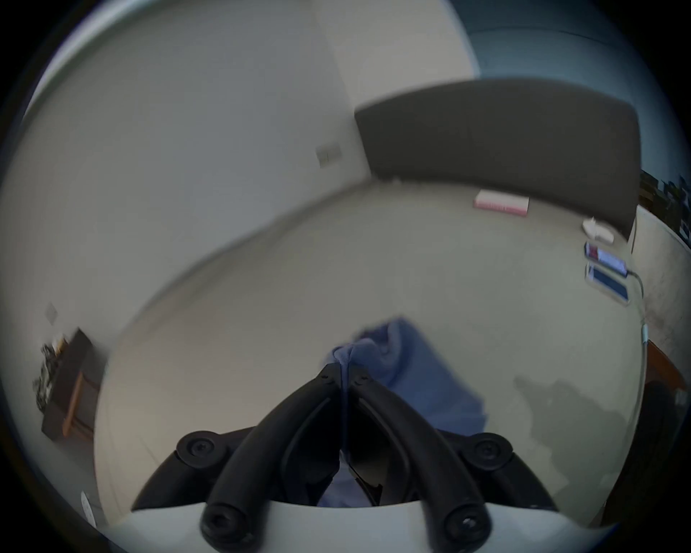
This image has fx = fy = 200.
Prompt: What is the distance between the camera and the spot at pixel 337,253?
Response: 589 mm

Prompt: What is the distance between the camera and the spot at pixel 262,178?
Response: 968 mm

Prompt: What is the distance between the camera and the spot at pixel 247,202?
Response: 974 mm

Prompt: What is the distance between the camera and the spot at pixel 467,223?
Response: 532 mm

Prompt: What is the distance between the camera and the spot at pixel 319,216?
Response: 899 mm

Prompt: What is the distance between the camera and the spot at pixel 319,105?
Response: 948 mm

